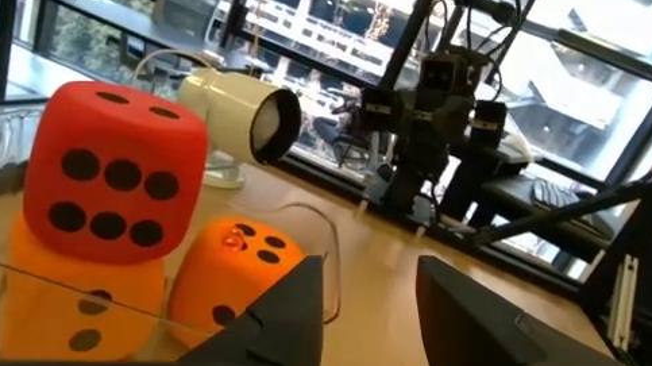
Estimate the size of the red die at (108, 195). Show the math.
Real size ≈ 10.3 cm
Endpoints: (92, 261), (135, 89)
Apparent size = √((135 - 92)² + (261 - 89)²) = 177 px
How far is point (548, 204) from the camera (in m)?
1.03
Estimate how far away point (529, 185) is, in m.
1.22
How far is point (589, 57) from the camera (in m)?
2.87
